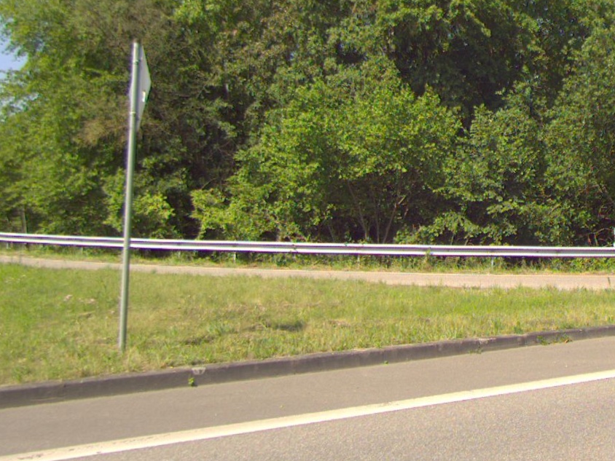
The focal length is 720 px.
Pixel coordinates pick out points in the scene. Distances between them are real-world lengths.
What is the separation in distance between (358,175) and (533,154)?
788 centimetres

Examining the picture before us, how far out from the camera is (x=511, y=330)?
8.34 metres

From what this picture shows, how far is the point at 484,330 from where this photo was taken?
8.21 m

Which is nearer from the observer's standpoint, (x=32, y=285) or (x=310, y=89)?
(x=32, y=285)

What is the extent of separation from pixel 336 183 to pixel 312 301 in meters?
22.7

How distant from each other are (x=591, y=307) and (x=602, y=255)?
16.4 meters

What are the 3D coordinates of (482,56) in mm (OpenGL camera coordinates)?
(7898, 7615, -31597)

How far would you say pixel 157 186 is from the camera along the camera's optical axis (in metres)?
35.2

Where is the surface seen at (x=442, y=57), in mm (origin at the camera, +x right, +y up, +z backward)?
(5951, 7386, -31096)

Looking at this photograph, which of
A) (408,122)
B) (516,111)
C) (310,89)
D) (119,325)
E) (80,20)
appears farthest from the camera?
(80,20)

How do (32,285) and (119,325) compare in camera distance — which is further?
(32,285)

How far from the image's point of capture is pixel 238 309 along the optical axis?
9.51 metres

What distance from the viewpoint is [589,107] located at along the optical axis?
952 inches

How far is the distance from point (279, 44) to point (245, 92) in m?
4.85

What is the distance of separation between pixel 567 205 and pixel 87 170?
20.9m

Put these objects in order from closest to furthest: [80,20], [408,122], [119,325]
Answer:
[119,325] → [408,122] → [80,20]

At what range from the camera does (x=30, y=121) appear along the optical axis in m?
33.5

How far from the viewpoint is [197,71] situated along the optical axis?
125 feet

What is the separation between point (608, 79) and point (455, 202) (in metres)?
8.89

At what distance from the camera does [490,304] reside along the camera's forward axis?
9866 millimetres

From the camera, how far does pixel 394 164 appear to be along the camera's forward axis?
31876 mm

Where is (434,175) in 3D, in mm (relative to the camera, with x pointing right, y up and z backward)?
(5136, 2138, -28658)

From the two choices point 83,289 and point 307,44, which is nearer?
point 83,289
